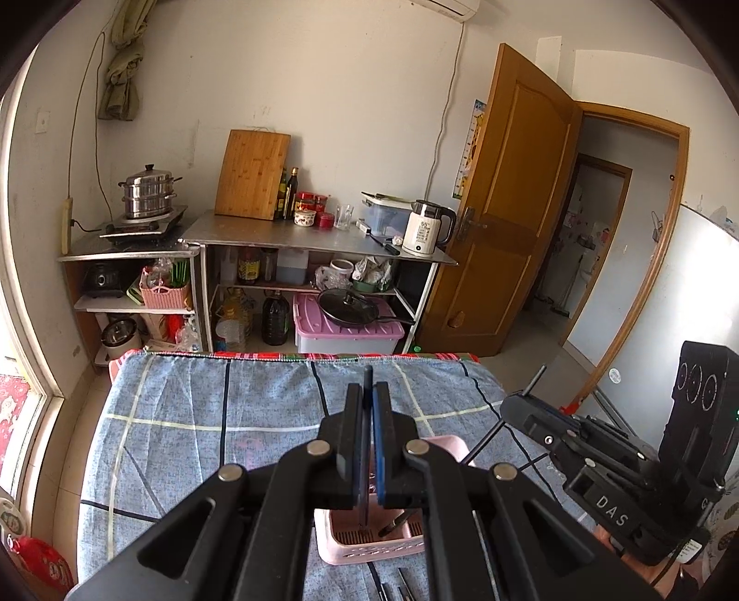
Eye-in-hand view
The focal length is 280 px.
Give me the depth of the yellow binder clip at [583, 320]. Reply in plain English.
The camera can't see the yellow binder clip from here.
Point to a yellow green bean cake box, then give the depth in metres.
I don't see any yellow green bean cake box in this image.
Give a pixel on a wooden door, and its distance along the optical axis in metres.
[508, 207], 1.323 m
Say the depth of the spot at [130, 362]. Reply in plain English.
Approximately 0.391 m.
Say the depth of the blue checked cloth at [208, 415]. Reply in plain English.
Roughly 0.370 m.
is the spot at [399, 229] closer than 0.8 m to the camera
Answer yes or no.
no
